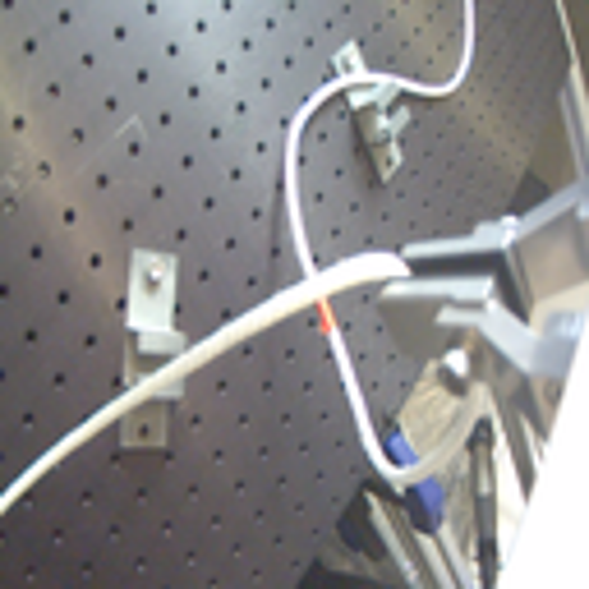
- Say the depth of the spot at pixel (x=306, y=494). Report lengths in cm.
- 35.3 centimeters
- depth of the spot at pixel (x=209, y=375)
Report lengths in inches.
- 12.0 inches
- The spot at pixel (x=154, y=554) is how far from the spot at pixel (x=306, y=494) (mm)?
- 121 millimeters
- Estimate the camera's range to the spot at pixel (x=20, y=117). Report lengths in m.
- 0.230 meters
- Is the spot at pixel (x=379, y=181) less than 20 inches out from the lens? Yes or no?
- Yes
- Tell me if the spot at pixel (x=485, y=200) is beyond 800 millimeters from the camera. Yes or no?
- No
